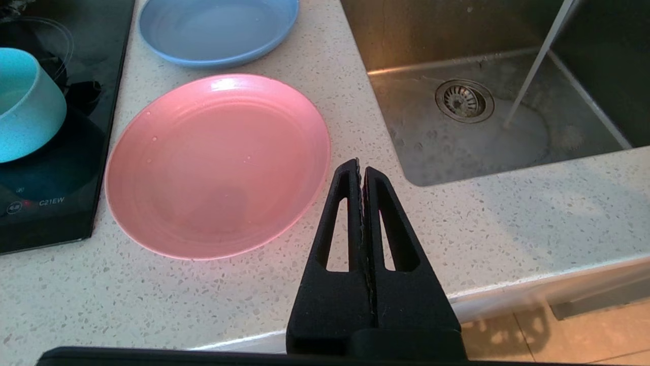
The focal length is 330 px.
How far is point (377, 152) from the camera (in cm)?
33.0
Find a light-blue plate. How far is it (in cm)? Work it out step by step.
Location: (204, 33)
Edges: (140, 34), (288, 34)
Apparent size = 288 − 140 = 148 px
Real size ≈ 17.3 cm
Distance = focal length × real size / apparent size = 330 × 17.3 / 148 = 38.6 cm
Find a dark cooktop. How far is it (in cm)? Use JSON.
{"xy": [71, 32], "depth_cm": 42.7}
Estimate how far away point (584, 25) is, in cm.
65.9
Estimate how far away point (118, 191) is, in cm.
28.5
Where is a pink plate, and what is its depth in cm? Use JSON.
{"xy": [217, 169], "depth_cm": 31.5}
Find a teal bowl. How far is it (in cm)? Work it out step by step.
Location: (32, 99)
Edges: (33, 57), (33, 151)
Apparent size = 151 − 57 = 94 px
Real size ≈ 8.8 cm
Distance = focal length × real size / apparent size = 330 × 8.8 / 94 = 30.9 cm
